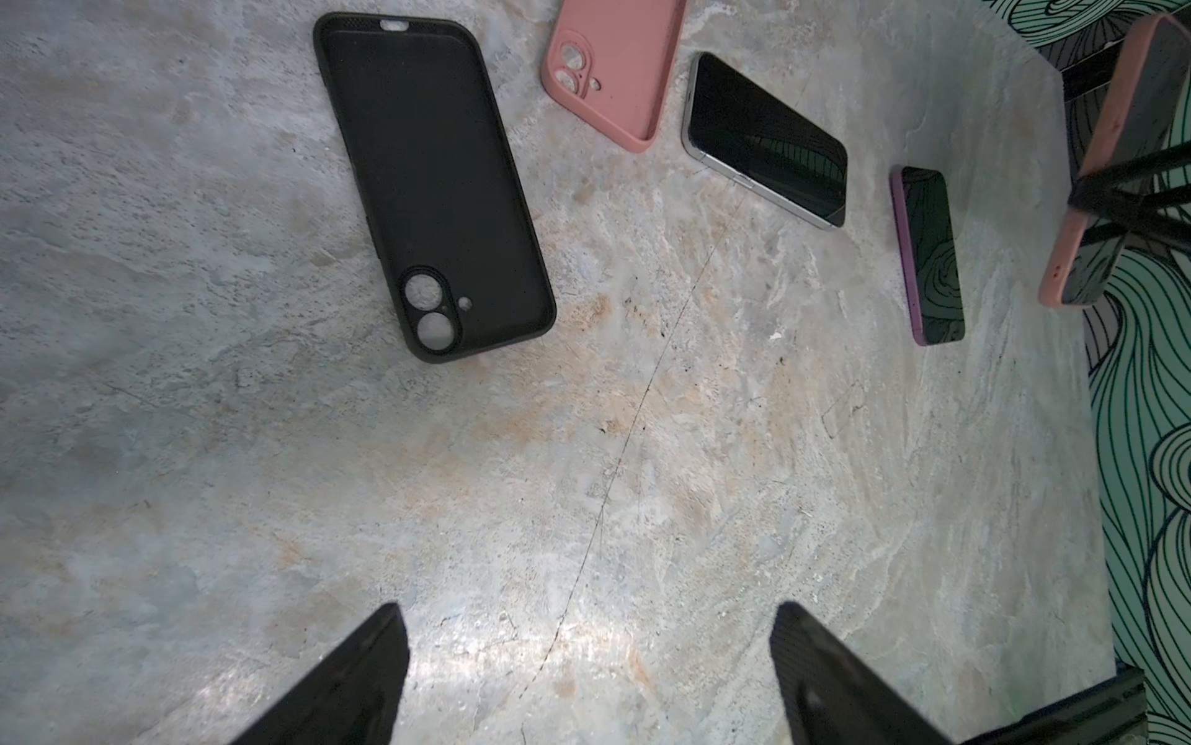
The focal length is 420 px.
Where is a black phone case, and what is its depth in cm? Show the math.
Location: (403, 73)
Edges: (361, 196), (510, 150)
Apparent size = sqrt((510 - 361)**2 + (196 - 150)**2) = 156 px
Physical size ~ 7.6 cm
Distance = focal length * physical size / apparent size = 420 * 7.6 / 156 = 20.5 cm
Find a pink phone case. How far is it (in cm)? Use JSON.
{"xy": [610, 86], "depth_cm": 24.7}
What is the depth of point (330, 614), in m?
0.170
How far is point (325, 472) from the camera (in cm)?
17.3
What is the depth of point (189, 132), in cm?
16.4
